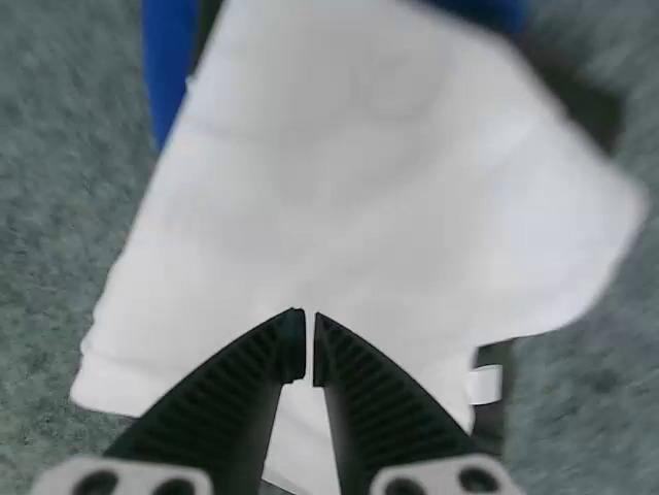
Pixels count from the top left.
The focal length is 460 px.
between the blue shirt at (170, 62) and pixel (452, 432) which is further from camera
The blue shirt at (170, 62)
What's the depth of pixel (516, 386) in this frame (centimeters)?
Approximately 22.4 cm
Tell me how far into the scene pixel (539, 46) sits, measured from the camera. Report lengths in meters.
Approximately 0.190 m
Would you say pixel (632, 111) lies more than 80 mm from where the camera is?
Yes
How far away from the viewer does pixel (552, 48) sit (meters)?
Approximately 0.191 m
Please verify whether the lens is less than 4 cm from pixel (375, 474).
No
